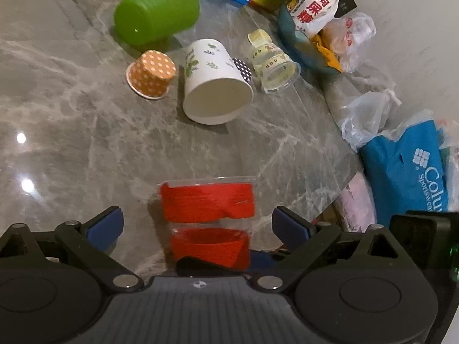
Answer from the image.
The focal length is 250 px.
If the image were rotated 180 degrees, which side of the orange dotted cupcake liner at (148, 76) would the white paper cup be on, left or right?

left

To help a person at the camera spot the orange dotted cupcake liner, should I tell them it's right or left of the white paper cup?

left

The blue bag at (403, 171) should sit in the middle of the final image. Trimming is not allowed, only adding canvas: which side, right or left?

right

